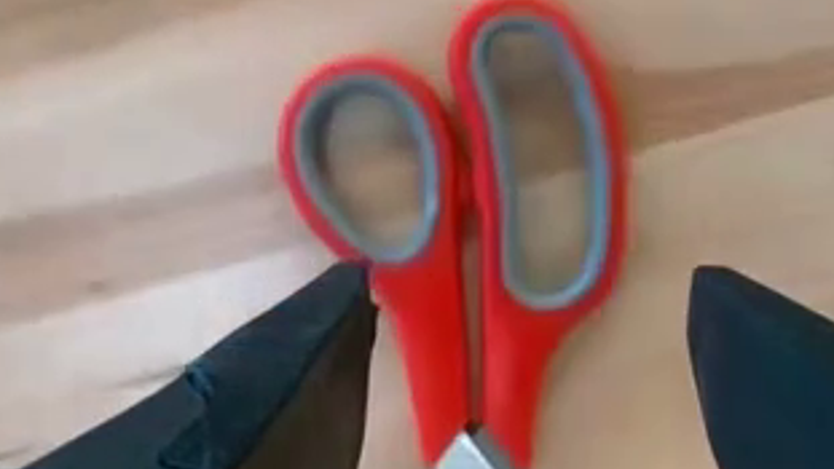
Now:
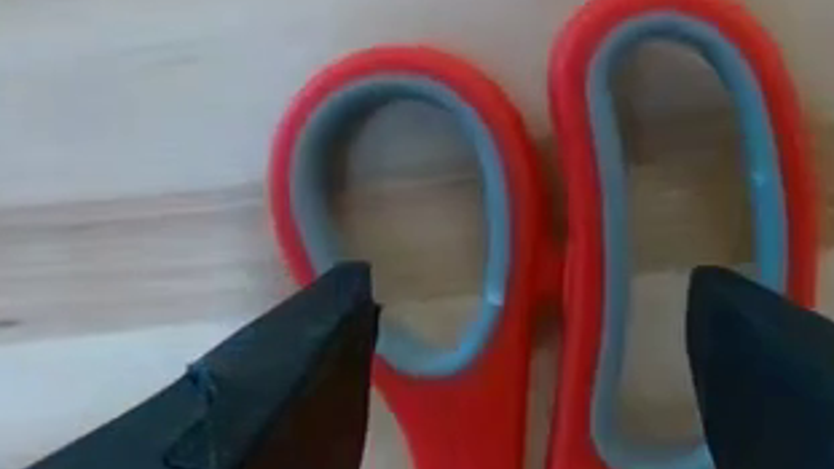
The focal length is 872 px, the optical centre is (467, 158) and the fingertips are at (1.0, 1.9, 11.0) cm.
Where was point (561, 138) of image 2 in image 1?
[460, 96]
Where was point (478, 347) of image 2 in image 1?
[426, 240]
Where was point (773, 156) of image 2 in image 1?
[594, 92]
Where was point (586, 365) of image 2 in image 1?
[496, 241]
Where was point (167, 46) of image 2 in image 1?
[195, 80]
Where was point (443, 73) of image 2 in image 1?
[382, 67]
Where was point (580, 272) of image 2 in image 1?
[484, 180]
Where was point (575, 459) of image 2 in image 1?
[497, 303]
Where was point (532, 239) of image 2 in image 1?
[451, 170]
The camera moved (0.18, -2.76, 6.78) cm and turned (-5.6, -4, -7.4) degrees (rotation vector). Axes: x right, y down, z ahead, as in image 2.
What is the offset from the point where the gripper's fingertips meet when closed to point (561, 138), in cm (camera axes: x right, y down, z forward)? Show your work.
Match in image 1: (460, 96)
Lens distortion: small
With the camera's turn undone = (460, 96) rotated by (5.6, 4, 7.4) degrees = (535, 13)
Parallax in y = 13 - 138 = -125 px
Pixels from centre = 13 - 158 = -145 px
Depth = (focal length × move down - pixels from centre × move ahead) / parallax = (872 × (-2.76) - (-145) × 6.78) / (-125) = (-2406.72 - (-983.1)) / (-125) = -1423.62 / (-125) = 11.4 cm
Right of the camera = (x - centre x) × depth / focal length = (561 - 467) × 11.4 / 872 = 1.2 cm
Down from the camera = (y - centre y) × depth / focal length = (138 - 158) × 11.4 / 872 = -0.3 cm
From the fingertips = (right, down, depth) - fingertips = (1.2, -0.3, 11.4) - (1.0, 1.9, 11.0) = (0.2, -2.2, 0.4) cm
Is that point where the fingertips would close? no
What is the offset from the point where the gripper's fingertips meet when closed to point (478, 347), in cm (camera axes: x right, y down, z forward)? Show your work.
Match in image 1: (426, 240)
Lens distortion: small
With the camera's turn undone = (426, 240) rotated by (5.6, 4, 7.4) degrees = (482, 153)
Parallax in y = 153 - 347 = -194 px
Pixels from centre = 153 - 158 = -5 px
Depth = (focal length × move down - pixels from centre × move ahead) / parallax = (872 × (-2.76) - (-5) × 6.78) / (-194) = (-2406.72 - (-33.9)) / (-194) = -2372.82 / (-194) = 12.2 cm
Right of the camera = (x - centre x) × depth / focal length = (478 - 467) × 12.2 / 872 = 0.2 cm
Down from the camera = (y - centre y) × depth / focal length = (347 - 158) × 12.2 / 872 = 2.6 cm
From the fingertips = (right, down, depth) - fingertips = (0.2, 2.6, 12.2) - (1.0, 1.9, 11.0) = (-0.8, 0.7, 1.2) cm
Is that point where the fingertips would close? maybe
